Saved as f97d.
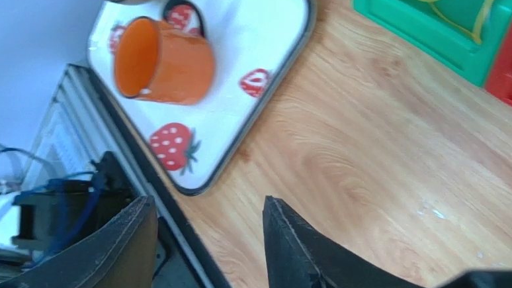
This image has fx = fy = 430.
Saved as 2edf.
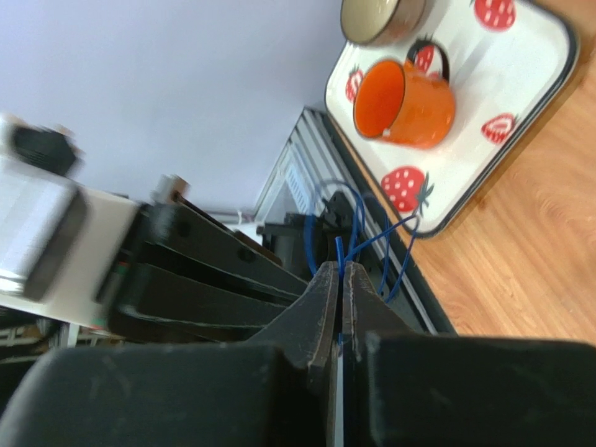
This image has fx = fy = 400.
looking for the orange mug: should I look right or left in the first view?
Left.
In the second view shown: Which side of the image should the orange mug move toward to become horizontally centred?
Left.
